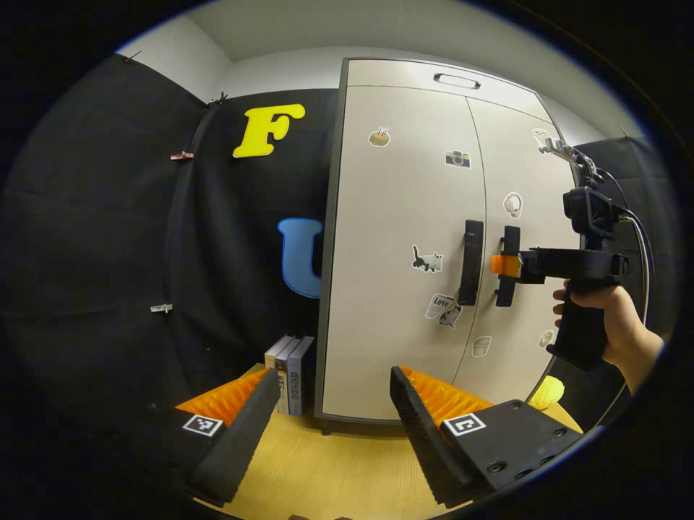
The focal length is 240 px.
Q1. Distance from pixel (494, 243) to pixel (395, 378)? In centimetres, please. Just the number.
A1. 32.5

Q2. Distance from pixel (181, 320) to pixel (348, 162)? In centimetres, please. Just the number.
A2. 94.8

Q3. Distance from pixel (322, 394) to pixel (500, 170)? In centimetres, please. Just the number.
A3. 61.2

